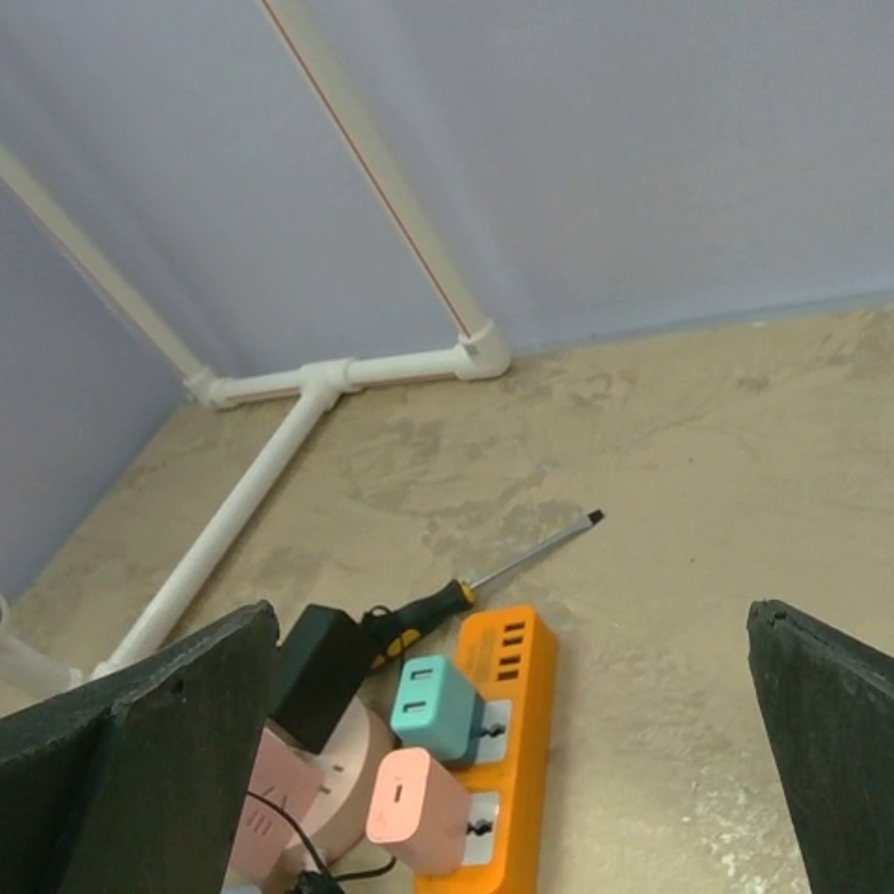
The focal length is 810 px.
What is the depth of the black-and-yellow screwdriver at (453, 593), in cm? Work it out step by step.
Actual size ≈ 16.6 cm
Endpoints: (373, 639), (600, 510)
Apparent size = √((600 − 373)² + (639 − 510)²) = 261 px
Depth = focal length × actual size ÷ apparent size = 810 × 16.6 ÷ 261 = 51.5 cm
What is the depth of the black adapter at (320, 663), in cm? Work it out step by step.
Actual size ≈ 7.1 cm
Endpoints: (281, 729), (350, 616)
Apparent size = √((350 − 281)² + (729 − 616)²) = 132 px
Depth = focal length × actual size ÷ apparent size = 810 × 7.1 ÷ 132 = 43.6 cm
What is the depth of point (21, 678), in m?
0.538
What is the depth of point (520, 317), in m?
0.734
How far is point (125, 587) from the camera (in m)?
0.726
